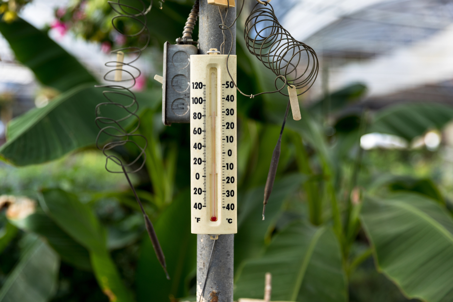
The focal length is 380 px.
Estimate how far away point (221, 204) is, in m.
0.456
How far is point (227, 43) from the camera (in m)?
0.479
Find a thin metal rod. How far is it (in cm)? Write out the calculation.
Position in the image: (273, 164)
Endpoints: (262, 219), (289, 101)
Apparent span = √((289 − 262)² + (219 − 101)²) = 121 px
Physical span ≈ 15.0 cm
Depth = focal length × physical span / apparent span = 380 × 15.0 / 121 = 47.1 cm
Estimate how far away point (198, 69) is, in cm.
45.0
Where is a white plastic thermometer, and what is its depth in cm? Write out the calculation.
Position in the image: (213, 145)
Endpoints: (212, 48), (213, 234)
Apparent span = √((213 − 212)² + (234 − 48)²) = 186 px
Physical span ≈ 22.4 cm
Depth = focal length × physical span / apparent span = 380 × 22.4 / 186 = 45.8 cm
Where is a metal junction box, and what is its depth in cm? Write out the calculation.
Position in the image: (176, 83)
Endpoints: (174, 122), (178, 44)
Apparent span = √((178 − 174)² + (122 − 44)²) = 78 px
Physical span ≈ 9.7 cm
Depth = focal length × physical span / apparent span = 380 × 9.7 / 78 = 47.3 cm
